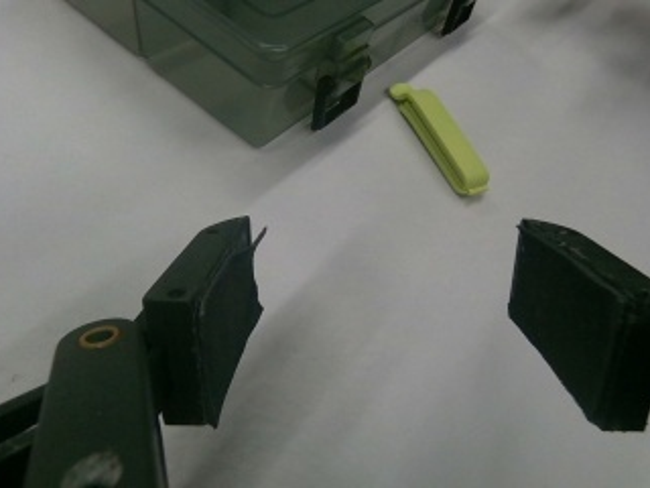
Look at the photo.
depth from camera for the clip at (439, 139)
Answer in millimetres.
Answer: 183 mm
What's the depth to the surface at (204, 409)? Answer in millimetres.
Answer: 71 mm
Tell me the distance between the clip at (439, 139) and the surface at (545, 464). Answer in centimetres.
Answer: 12.4 cm
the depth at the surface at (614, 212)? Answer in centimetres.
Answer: 20.3 cm
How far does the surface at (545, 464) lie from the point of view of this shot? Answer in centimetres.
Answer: 13.3 cm
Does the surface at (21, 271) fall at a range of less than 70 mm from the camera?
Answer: no
